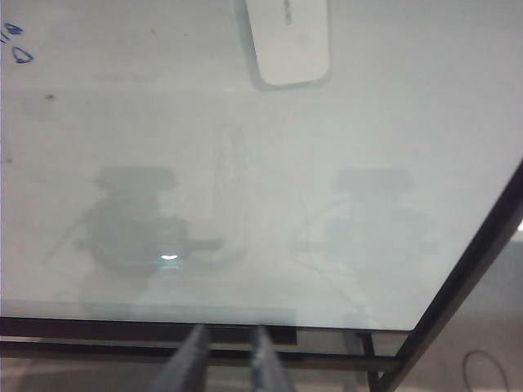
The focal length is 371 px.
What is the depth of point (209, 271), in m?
0.572
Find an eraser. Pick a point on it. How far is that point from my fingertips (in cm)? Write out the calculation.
Where the fingertips would meet: pixel (231, 339), depth ≈ 9.6 cm
Eraser: pixel (290, 41), depth ≈ 33.2 cm
Forward = object depth - fingertip depth = 33.2 - 9.6 = 23.6 cm
Right of the fingertips ≈ 3.1 cm
Down from the fingertips ≈ -17.3 cm
Distance = sqrt(forward^2 + right^2 + down^2) = sqrt(23.6^2 + 3.1^2 + (-17.3)^2) = 29.4 cm
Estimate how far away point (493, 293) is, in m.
1.301
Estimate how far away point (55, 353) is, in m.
0.718
